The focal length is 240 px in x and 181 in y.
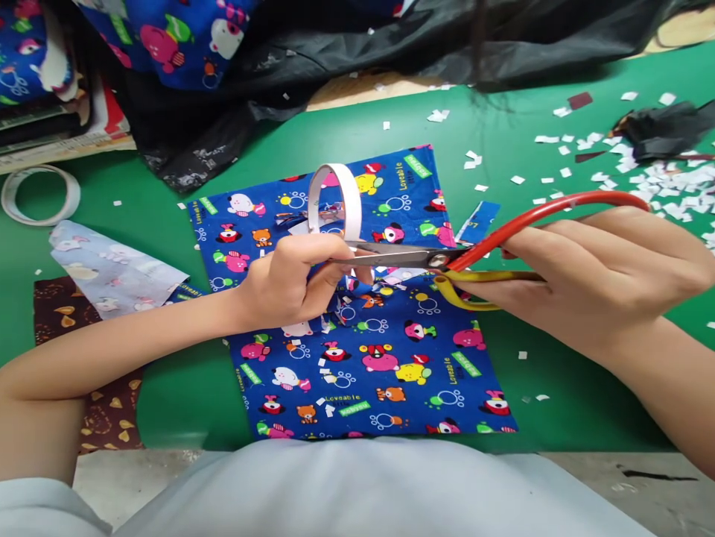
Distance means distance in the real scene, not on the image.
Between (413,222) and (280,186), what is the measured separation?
0.116 metres

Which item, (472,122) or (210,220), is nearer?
(210,220)

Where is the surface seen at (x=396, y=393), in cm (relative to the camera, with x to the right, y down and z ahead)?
(2.9, 13.8, 21.5)

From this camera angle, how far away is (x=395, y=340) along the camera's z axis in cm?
21.7

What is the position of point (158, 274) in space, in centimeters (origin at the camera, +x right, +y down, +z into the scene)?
(-17.8, 0.7, 17.6)

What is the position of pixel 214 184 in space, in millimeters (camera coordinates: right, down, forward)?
(-130, -104, 193)

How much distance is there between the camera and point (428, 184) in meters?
0.204

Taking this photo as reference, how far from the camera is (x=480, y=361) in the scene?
22.2 cm

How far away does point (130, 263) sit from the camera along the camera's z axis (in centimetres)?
16.5

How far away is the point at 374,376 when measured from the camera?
215 mm

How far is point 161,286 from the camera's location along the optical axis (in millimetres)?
179

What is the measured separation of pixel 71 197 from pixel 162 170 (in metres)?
0.106

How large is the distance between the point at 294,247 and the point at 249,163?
16.3 centimetres

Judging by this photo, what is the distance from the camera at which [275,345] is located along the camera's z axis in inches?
7.98

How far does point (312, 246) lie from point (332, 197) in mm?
117

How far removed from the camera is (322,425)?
20.7 cm

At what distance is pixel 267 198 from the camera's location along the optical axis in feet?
0.635

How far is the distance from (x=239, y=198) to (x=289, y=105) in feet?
0.373

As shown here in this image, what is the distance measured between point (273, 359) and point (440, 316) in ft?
0.493

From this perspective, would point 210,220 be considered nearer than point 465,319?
Yes
